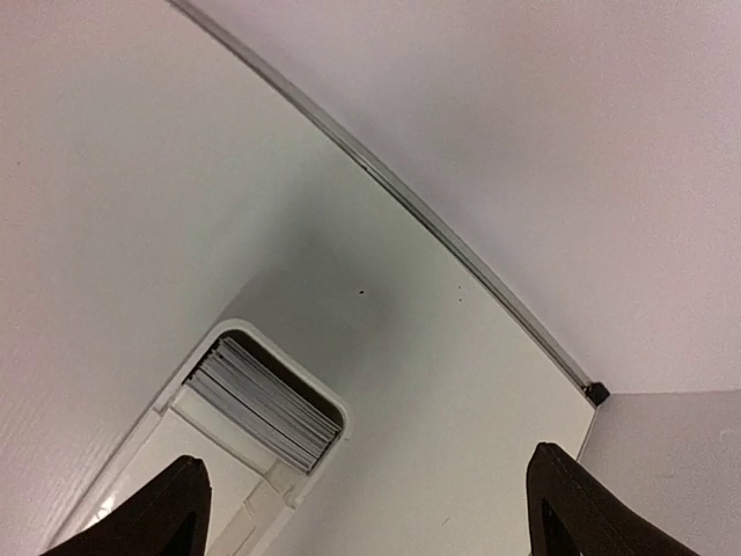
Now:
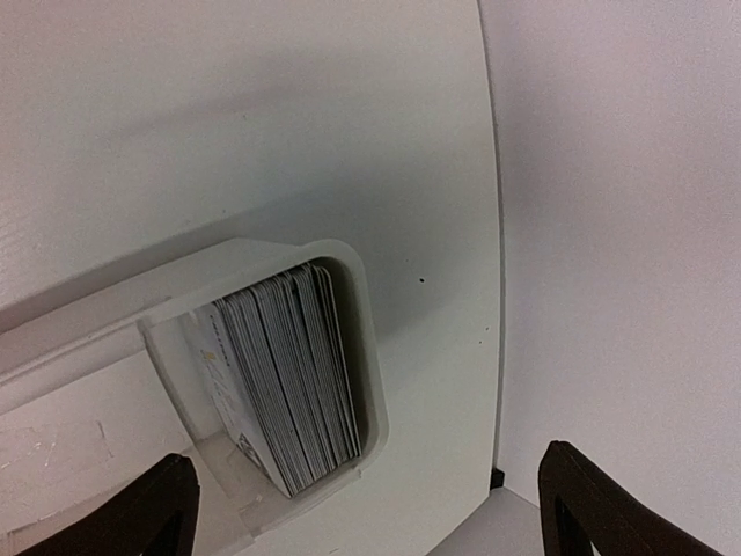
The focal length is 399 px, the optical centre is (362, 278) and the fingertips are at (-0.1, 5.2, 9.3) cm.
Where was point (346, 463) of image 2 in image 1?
[335, 439]
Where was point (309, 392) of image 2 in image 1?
[272, 406]
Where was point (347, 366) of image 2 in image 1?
[290, 385]
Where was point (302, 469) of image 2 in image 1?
[301, 453]
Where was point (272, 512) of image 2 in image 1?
[299, 488]
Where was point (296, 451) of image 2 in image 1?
[288, 443]
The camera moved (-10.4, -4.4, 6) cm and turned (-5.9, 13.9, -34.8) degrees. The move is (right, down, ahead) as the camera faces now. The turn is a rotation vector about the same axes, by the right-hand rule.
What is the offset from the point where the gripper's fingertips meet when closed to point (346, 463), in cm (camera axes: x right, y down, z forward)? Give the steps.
Same point in image 1: (335, 439)
Lens distortion: small
Corrected for the turn = (335, 439) rotated by (5.9, -13.9, 34.8) degrees = (162, 330)
Disparity in x = 162 - 346 = -184 px
Pixels from centre = 162 - 362 = -200 px
Depth = (focal length * move right - pixels from centre * move ahead) / disparity = (399 * (-10.4) - (-200) * 6) / (-184) = (-4149.6 - (-1200)) / (-184) = -2949.6 / (-184) = 16.0 cm
Right of the camera ~ -0.7 cm
Down from the camera ~ 8.0 cm
Offset = (right, down, depth) - fingertips = (-0.7, 8.0, 16.0) - (-0.1, 5.2, 9.3) = (-0.6, 2.8, 6.7) cm
Is that point where the fingertips would close? no
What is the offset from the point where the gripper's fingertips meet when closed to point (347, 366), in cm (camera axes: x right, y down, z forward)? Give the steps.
Same point in image 1: (290, 385)
Lens distortion: small
Corrected for the turn = (290, 385) rotated by (5.9, -13.9, 34.8) degrees = (150, 258)
Disparity in x = 150 - 347 = -197 px
Pixels from centre = 150 - 362 = -212 px
Depth = (focal length * move right - pixels from centre * move ahead) / disparity = (399 * (-10.4) - (-212) * 6) / (-197) = (-4149.6 - (-1272)) / (-197) = -2877.6 / (-197) = 14.6 cm
Right of the camera = (x - centre x) * depth / focal length = (347 - 362) * 14.6 / 399 = -0.5 cm
Down from the camera = (y - centre y) * depth / focal length = (366 - 278) * 14.6 / 399 = 3.2 cm
Offset = (right, down, depth) - fingertips = (-0.5, 3.2, 14.6) - (-0.1, 5.2, 9.3) = (-0.4, -2.0, 5.3) cm
Is that point where the fingertips would close? no
